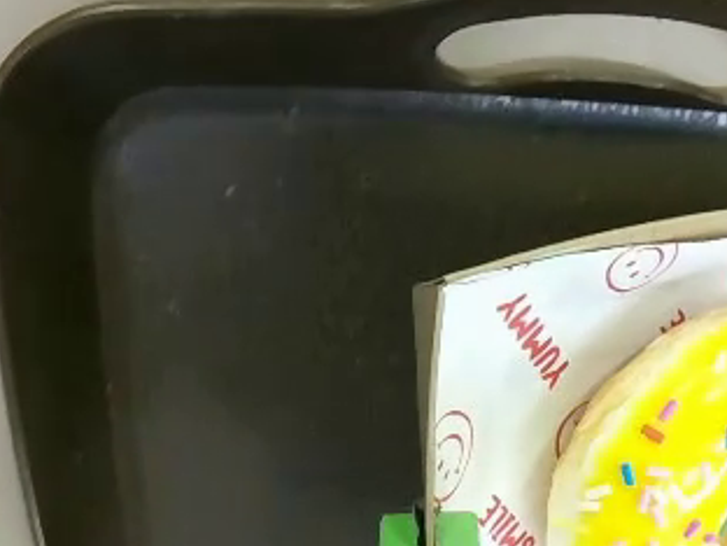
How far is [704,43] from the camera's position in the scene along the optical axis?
19.0cm

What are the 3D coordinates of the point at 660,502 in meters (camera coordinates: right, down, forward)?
(0.059, 0.046, 0.158)

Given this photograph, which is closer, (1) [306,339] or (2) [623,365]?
(2) [623,365]

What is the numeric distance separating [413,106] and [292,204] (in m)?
0.04

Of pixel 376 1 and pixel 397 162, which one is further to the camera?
pixel 397 162

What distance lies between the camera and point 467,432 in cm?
15.9

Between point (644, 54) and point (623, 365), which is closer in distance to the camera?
point (623, 365)

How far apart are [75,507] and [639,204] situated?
16.9cm

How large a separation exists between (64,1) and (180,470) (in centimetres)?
12.7

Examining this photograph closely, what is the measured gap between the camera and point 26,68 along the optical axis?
17.4 cm

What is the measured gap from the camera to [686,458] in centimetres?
15.7

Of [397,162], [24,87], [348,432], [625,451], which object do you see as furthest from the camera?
[348,432]

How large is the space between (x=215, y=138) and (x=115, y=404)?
3.04 inches

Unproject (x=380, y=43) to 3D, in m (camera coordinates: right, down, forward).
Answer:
(0.003, -0.050, 0.179)

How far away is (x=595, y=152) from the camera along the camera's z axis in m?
0.20

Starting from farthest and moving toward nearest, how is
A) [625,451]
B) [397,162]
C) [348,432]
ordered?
[348,432] > [397,162] > [625,451]

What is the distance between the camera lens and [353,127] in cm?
19.9

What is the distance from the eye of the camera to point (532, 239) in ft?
0.68

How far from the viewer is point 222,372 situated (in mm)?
217

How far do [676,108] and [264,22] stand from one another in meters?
0.10

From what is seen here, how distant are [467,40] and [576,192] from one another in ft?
0.15

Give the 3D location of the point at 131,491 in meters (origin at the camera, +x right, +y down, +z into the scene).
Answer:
(-0.067, 0.061, 0.229)

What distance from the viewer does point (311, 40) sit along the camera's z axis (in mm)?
178
